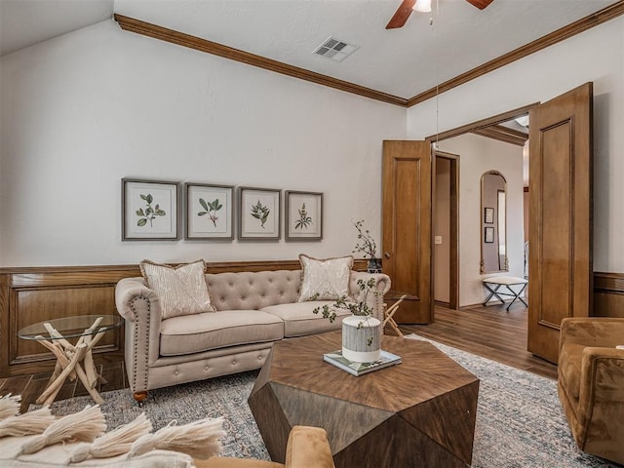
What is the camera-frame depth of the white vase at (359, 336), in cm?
191.4
